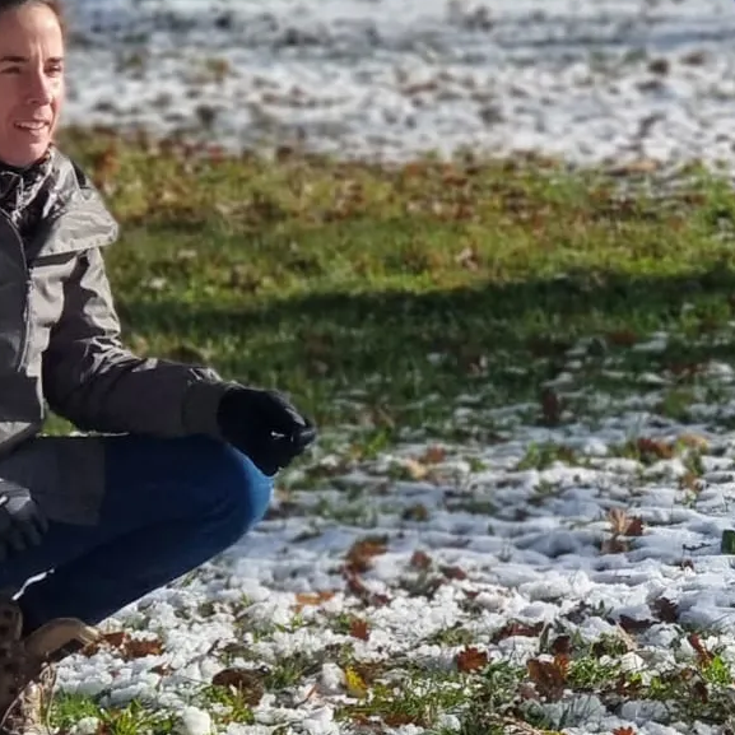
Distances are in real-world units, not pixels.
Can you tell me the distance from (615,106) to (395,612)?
522 inches

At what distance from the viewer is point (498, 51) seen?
27.9 meters

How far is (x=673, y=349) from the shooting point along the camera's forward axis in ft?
55.2

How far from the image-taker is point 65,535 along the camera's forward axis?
10110 mm

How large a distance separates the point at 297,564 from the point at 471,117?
1193cm

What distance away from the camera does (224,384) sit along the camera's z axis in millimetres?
9886

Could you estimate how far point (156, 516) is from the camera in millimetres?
10118

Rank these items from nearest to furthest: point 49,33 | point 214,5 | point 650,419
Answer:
1. point 49,33
2. point 650,419
3. point 214,5

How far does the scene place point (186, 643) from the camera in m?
11.6

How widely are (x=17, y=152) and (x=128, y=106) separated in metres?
15.7

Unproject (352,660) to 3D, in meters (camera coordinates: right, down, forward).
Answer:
(-0.03, 0.57, 11.45)

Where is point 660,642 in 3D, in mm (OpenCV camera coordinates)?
(574, 539, 11507)

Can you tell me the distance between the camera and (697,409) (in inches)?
611

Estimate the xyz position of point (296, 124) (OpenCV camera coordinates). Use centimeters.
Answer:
(-30, -101, 2444)

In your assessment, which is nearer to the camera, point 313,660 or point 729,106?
point 313,660

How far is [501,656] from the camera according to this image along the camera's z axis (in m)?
11.5

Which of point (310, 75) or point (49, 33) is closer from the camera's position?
point (49, 33)

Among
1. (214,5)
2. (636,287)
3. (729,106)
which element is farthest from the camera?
(214,5)

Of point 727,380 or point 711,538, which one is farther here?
point 727,380

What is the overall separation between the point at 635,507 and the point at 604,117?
36.7ft

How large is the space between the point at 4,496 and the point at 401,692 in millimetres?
1775

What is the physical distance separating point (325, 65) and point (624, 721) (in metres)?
16.9

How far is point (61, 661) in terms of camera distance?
11132 millimetres
